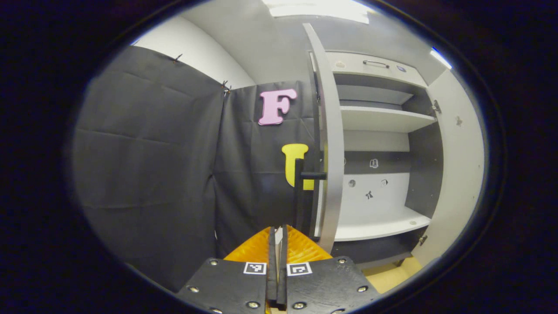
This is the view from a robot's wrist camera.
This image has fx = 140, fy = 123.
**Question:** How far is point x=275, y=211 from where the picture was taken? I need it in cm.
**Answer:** Approximately 66.6 cm.

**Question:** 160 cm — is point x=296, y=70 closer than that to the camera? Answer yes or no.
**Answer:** no

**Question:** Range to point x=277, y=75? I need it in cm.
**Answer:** About 233.8 cm from the camera.

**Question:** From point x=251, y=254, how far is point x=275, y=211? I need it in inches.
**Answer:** About 25.1 in apart.

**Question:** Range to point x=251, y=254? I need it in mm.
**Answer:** About 74 mm from the camera.

